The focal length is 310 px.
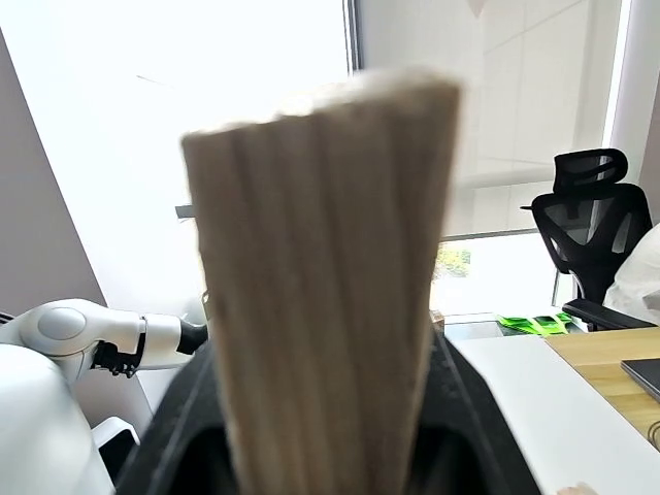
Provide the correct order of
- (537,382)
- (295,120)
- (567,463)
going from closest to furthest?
(295,120), (567,463), (537,382)

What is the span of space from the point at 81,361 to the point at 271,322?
0.442 meters

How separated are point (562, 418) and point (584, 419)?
0.032m

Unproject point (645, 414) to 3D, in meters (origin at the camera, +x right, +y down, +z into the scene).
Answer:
(0.520, 0.245, 0.505)

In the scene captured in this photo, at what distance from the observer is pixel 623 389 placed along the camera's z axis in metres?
0.558

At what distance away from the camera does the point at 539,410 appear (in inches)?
20.84

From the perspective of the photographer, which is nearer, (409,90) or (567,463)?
(409,90)

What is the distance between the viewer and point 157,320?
0.444 meters

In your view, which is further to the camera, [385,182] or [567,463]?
[567,463]

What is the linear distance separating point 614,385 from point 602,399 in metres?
0.063

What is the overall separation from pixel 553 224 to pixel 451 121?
4.950 feet

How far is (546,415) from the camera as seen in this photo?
0.522m

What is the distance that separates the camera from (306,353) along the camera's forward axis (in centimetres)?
5.7

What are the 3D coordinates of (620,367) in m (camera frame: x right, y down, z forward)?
(0.569, 0.200, 0.608)

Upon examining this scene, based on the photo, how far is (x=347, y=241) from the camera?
0.176ft

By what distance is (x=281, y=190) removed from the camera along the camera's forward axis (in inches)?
2.02

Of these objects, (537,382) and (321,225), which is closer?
(321,225)

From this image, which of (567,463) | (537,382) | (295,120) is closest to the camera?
(295,120)

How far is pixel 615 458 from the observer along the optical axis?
438 mm

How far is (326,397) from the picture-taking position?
0.196 feet

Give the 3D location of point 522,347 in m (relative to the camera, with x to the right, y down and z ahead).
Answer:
(0.421, 0.178, 0.686)

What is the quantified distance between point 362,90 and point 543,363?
756mm
